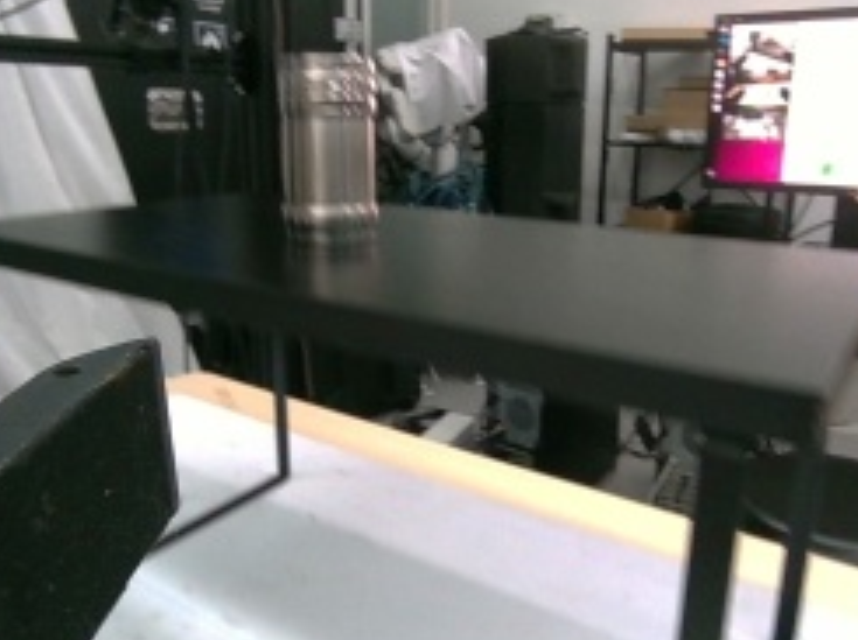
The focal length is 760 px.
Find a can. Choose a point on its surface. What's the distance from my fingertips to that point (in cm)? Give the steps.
Where the fingertips would meet: at (529, 364), depth ≈ 11.2 cm
Can: at (327, 145), depth ≈ 32.1 cm
Forward = object depth − fingertip depth = 32.1 − 11.2 = 20.9 cm
Right of the fingertips ≈ -6.9 cm
Down from the fingertips ≈ -8.0 cm
Total distance = √(forward² + right² + down²) = √(20.9² + (-6.9)² + (-8.0)²) = 23.4 cm
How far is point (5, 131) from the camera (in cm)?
174.9
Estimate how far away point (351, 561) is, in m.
0.47
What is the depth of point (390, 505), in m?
0.55
